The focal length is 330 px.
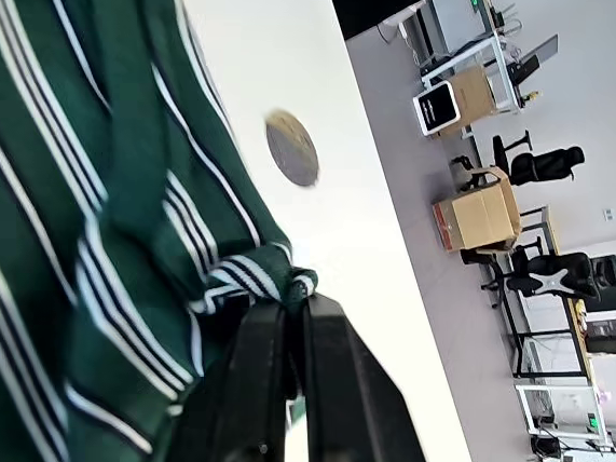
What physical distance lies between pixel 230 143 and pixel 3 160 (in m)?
0.08

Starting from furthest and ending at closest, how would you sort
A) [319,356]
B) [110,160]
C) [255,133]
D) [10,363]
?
[255,133]
[110,160]
[10,363]
[319,356]

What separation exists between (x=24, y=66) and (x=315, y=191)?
179 millimetres

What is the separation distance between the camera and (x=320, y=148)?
282mm

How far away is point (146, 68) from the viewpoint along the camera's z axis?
142 mm

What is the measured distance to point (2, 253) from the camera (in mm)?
100

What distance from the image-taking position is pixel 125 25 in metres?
0.14

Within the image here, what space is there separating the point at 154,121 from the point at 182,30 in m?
0.06

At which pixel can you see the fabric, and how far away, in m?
(250, 283), 0.089 m

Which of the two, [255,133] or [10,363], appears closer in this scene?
[10,363]

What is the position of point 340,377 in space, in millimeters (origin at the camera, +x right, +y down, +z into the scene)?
(6, 27, 59)

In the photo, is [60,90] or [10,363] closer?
[10,363]

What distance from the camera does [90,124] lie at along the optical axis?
0.13 metres

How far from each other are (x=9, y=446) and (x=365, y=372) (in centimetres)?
10.7

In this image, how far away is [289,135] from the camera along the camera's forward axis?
0.829ft

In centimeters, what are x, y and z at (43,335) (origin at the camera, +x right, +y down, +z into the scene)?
(-8.3, 3.3, 9.9)

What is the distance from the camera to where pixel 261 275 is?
9.0 centimetres

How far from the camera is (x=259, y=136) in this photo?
0.735 ft
